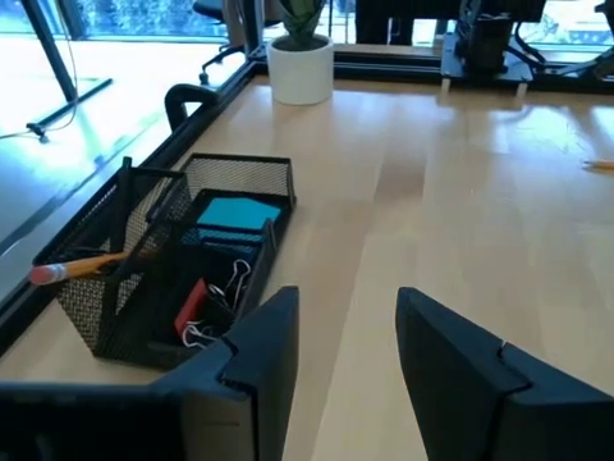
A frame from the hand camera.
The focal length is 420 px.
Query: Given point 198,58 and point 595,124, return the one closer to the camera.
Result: point 595,124
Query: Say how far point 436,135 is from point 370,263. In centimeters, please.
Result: 24.8 centimeters
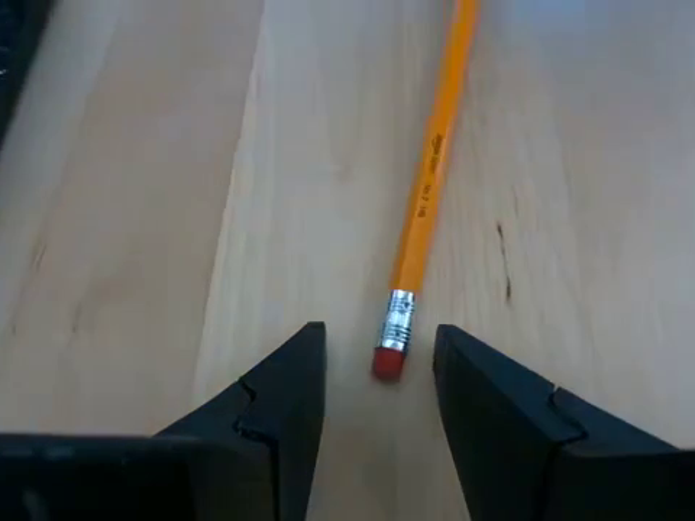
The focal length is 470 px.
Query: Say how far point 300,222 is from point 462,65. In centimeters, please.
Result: 7.0 centimeters
